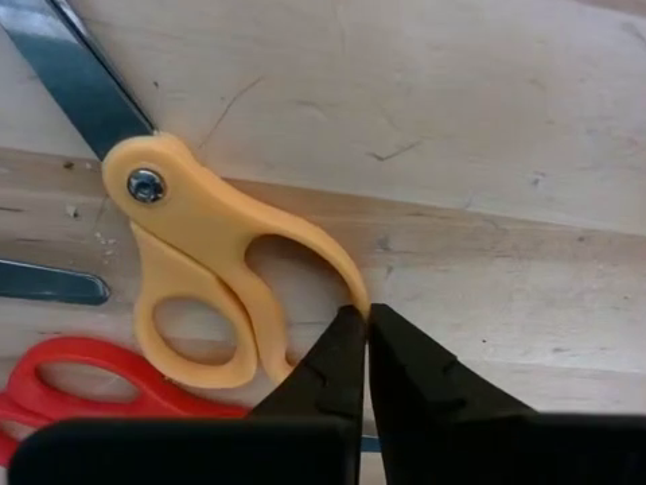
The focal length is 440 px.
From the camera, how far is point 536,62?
0.275 feet

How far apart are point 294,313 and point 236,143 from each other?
1.75 inches

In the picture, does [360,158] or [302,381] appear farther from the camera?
[360,158]

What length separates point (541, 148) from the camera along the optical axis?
0.09 meters

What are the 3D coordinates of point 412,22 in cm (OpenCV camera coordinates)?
(1.6, -4.0, 7.9)

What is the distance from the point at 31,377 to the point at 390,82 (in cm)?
11.6

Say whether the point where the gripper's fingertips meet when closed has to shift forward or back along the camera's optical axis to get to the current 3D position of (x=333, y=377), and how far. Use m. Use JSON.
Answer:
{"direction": "back", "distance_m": 0.041}

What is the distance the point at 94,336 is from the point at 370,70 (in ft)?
0.31

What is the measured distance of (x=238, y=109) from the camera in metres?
0.09

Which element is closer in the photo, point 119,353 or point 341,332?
point 341,332

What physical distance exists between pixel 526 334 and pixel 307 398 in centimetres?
8.6

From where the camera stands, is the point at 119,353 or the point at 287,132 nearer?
the point at 287,132

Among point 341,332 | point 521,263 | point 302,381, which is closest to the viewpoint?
point 302,381

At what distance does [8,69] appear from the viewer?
0.08m

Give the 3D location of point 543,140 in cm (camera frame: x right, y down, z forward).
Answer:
(4.7, -2.2, 9.2)

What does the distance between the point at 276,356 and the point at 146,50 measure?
7.5 cm

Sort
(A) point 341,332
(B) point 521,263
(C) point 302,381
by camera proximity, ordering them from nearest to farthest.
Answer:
(C) point 302,381, (A) point 341,332, (B) point 521,263

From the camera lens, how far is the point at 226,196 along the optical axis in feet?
0.29

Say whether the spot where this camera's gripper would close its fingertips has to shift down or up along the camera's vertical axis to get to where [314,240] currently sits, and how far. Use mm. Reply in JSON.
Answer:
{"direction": "up", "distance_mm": 21}

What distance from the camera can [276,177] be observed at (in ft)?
0.31

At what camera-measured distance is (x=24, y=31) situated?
7.5 cm

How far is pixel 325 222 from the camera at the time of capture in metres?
0.10

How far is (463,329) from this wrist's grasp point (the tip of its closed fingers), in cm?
3.2

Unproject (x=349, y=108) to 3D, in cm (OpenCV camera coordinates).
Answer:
(0.5, -2.7, 8.7)

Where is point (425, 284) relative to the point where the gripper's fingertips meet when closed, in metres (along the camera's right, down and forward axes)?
(0.017, -0.009, 0.002)

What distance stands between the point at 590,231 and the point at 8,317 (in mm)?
148

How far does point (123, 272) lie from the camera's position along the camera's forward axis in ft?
0.34
